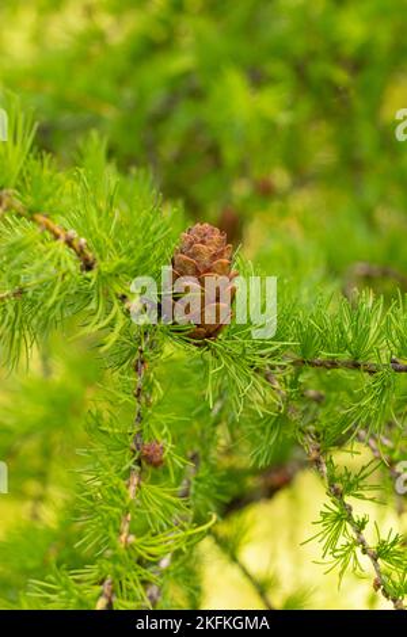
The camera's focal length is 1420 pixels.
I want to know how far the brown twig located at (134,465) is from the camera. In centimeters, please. 39.1 centimeters.
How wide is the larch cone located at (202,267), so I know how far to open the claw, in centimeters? 1.8 centimeters.
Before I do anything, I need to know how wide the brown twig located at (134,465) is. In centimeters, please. 0.2 centimeters.
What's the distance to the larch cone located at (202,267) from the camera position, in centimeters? 39.8 centimeters.
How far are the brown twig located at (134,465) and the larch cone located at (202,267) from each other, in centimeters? 5.8 centimeters.
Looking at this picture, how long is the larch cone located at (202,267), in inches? 1.3 inches.
